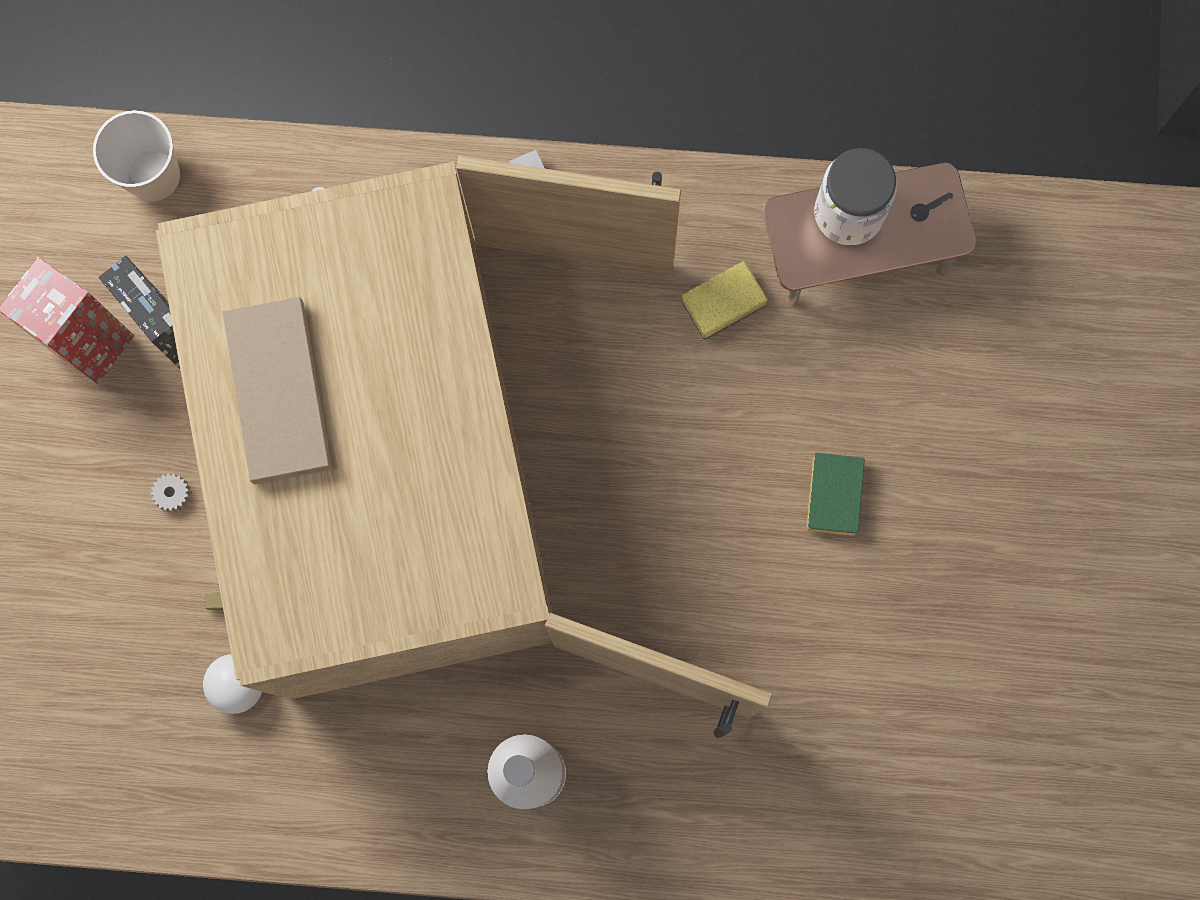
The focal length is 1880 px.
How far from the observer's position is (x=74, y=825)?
2118 millimetres

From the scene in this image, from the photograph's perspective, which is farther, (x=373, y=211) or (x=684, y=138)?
(x=684, y=138)

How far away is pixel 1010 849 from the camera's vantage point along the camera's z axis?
6.898 feet

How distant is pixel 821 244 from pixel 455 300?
0.452m

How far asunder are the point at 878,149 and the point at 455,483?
4.548 feet

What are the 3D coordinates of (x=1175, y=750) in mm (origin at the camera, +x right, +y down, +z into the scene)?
(650, 339, 2120)

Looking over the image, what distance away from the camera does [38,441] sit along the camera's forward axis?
2.197 meters

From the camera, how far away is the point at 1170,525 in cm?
216.6

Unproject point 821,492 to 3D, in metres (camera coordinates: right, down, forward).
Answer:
(0.254, 0.049, 2.151)

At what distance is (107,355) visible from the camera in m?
2.181

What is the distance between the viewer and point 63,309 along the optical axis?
2.022 meters

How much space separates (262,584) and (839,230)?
73.8 centimetres

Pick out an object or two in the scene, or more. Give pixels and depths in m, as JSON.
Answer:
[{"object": "box", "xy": [276, 390], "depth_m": 1.891}, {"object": "gear", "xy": [166, 487], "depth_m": 2.167}]

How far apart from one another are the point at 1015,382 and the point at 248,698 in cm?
95.3

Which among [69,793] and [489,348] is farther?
[69,793]

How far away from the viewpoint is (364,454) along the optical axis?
1.902 m

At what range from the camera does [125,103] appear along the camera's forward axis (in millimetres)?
3062

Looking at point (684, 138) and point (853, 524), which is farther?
point (684, 138)
